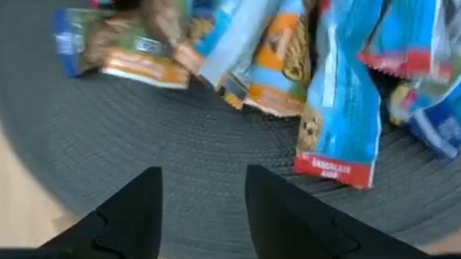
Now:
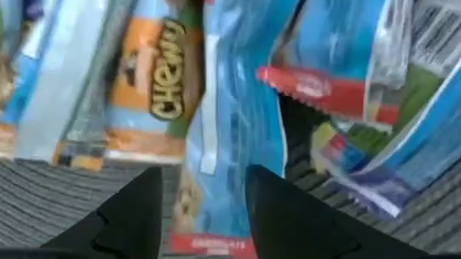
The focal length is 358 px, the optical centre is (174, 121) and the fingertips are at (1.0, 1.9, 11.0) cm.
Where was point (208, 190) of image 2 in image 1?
[329, 118]
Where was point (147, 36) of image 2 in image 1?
[290, 23]
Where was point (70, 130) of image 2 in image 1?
[235, 69]
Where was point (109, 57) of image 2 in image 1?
[261, 35]
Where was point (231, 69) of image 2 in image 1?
[341, 49]
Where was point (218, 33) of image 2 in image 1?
[332, 28]
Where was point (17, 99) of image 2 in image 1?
[206, 44]
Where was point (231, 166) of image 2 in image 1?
[346, 102]
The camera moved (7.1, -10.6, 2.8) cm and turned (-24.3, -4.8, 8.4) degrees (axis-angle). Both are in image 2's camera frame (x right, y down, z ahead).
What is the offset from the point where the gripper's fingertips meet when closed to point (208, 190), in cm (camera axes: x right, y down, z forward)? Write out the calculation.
Same point in image 1: (329, 118)
Lens distortion: small
Corrected for the turn = (329, 118) rotated by (24.3, 4.8, -8.4) degrees = (373, -78)
Disparity in y = -78 - 190 = -268 px
Pixels from centre = -78 - 121 = -199 px
Depth = (focal length × move down - pixels from centre × move ahead) / disparity = (358 × (-10.6) - (-199) × 2.8) / (-268) = (-3794.8 - (-557.2)) / (-268) = -3237.6 / (-268) = 12.1 cm
Right of the camera = (x - centre x) × depth / focal length = (208 - 174) × 12.1 / 358 = 1.1 cm
Down from the camera = (y - centre y) × depth / focal length = (190 - 121) × 12.1 / 358 = 2.3 cm
From the fingertips = (right, down, depth) - fingertips = (1.1, 2.3, 12.1) - (1.0, 1.9, 11.0) = (0.1, 0.4, 1.1) cm
If I closed now, would that point be between the fingertips? maybe
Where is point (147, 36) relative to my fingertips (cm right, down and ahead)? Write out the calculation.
Same point in image 1: (290, 23)
Lens distortion: small
Corrected for the turn = (290, 23) rotated by (24.3, 4.8, -8.4) degrees = (327, -209)
Disparity in y = -209 - 36 = -245 px
Pixels from centre = -209 - 121 = -330 px
Depth = (focal length × move down - pixels from centre × move ahead) / disparity = (358 × (-10.6) - (-330) × 2.8) / (-245) = (-3794.8 - (-924)) / (-245) = -2870.8 / (-245) = 11.7 cm
Right of the camera = (x - centre x) × depth / focal length = (147 - 174) × 11.7 / 358 = -0.9 cm
Down from the camera = (y - centre y) × depth / focal length = (36 - 121) × 11.7 / 358 = -2.8 cm
From the fingertips = (right, down, depth) - fingertips = (-0.9, -2.8, 11.7) - (1.0, 1.9, 11.0) = (-1.9, -4.7, 0.7) cm
If I closed now, would that point be between the fingertips? no
